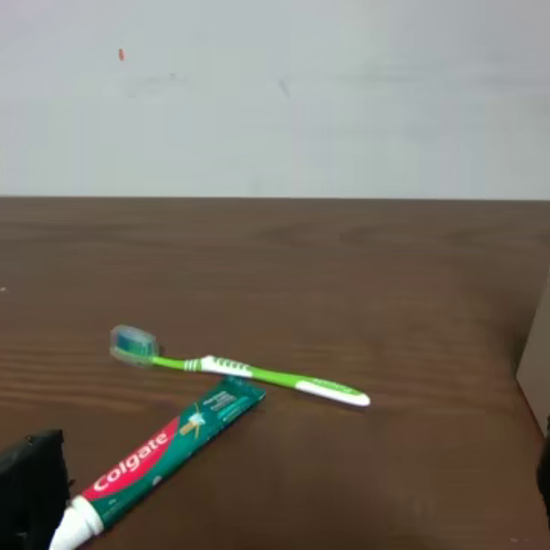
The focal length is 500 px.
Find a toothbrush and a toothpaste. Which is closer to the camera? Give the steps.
Toothbrush: pixel (132, 342), depth ~ 35.6 cm
Toothpaste: pixel (112, 495), depth ~ 25.2 cm
Depths: 25.2 < 35.6
Closer: toothpaste
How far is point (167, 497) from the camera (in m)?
0.272
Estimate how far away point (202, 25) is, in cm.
51.9
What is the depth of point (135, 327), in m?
0.365
